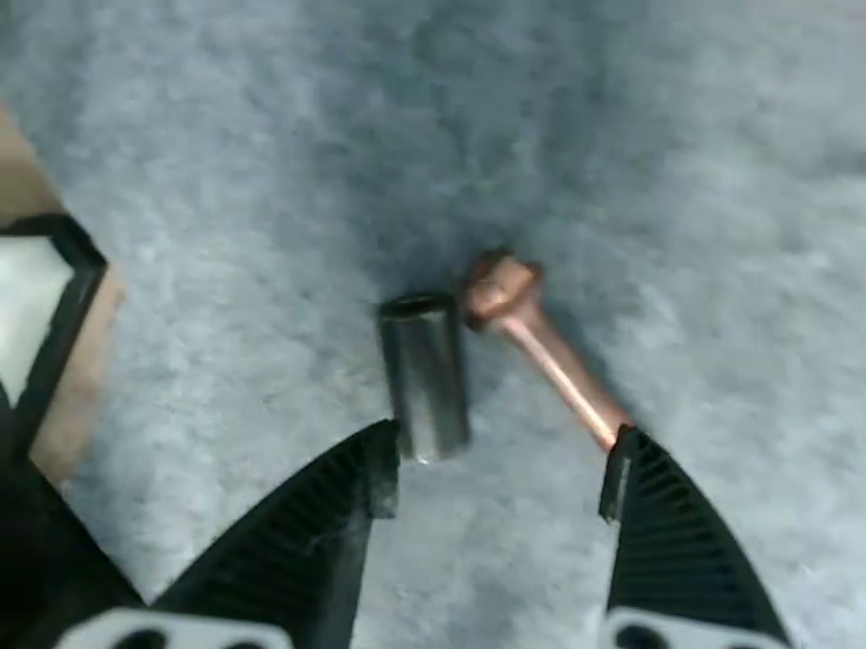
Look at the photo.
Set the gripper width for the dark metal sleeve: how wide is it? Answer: ~16 mm
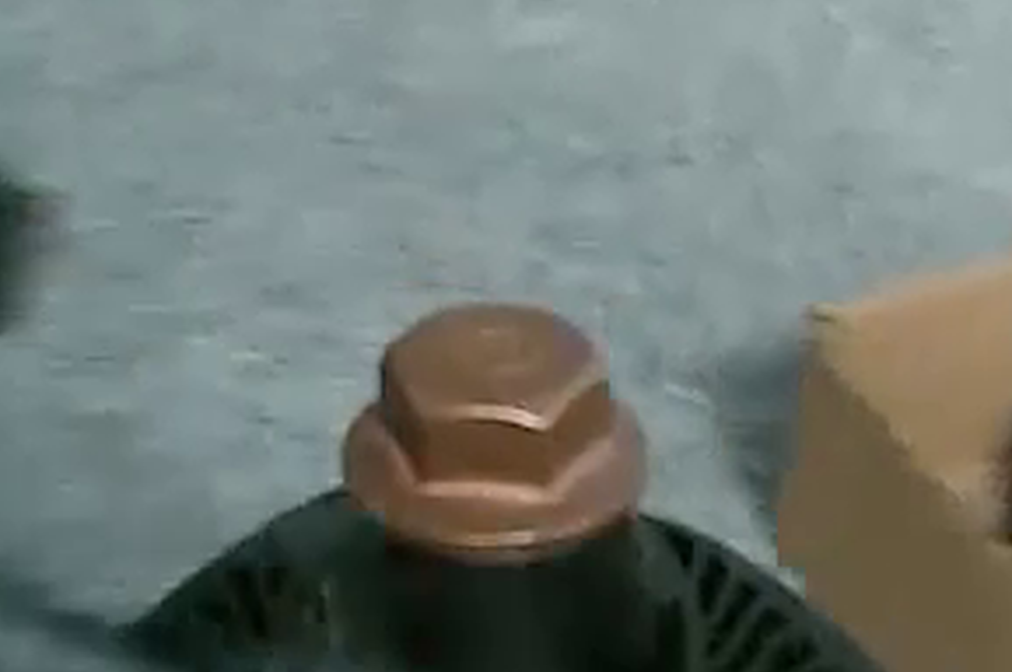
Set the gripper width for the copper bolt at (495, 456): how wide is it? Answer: ~19 mm
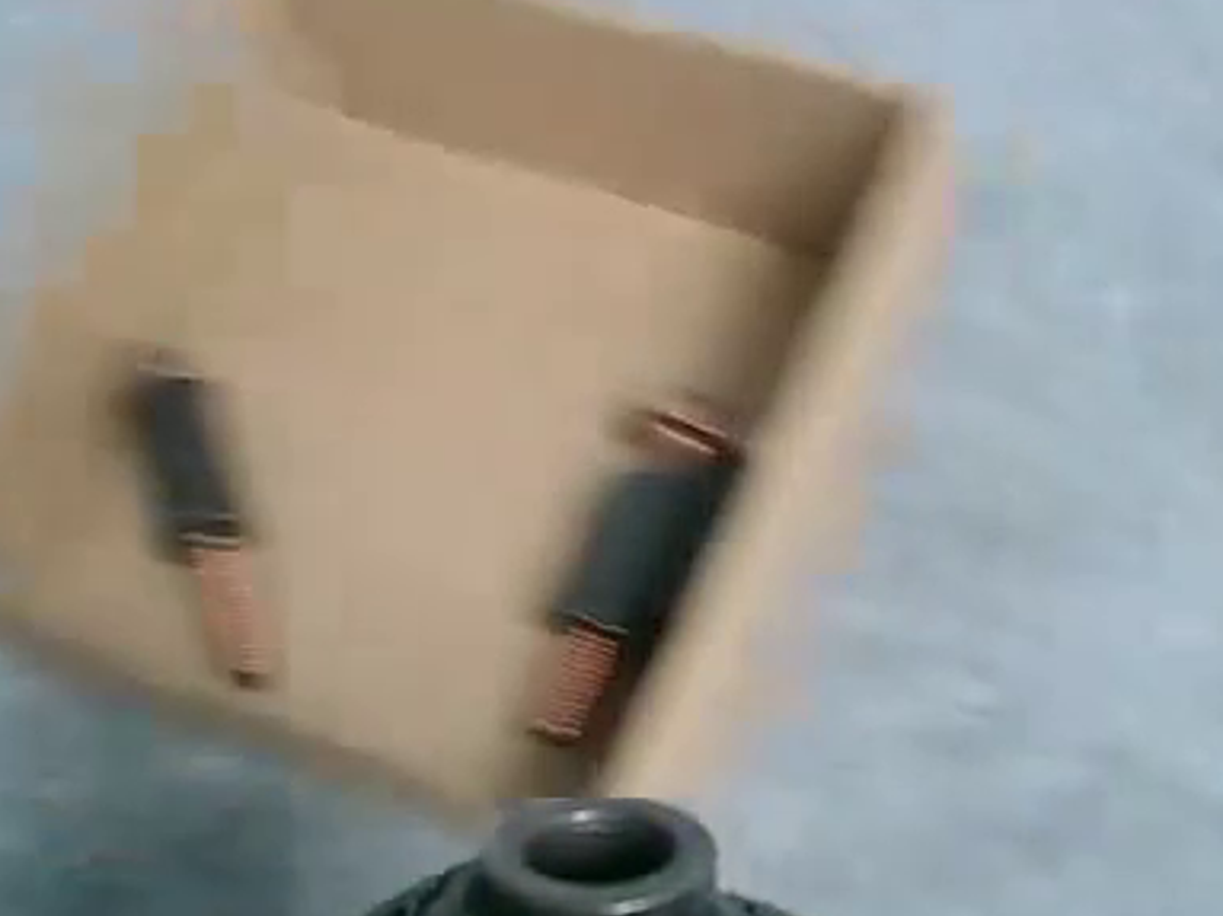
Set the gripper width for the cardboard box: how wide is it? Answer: ~154 mm
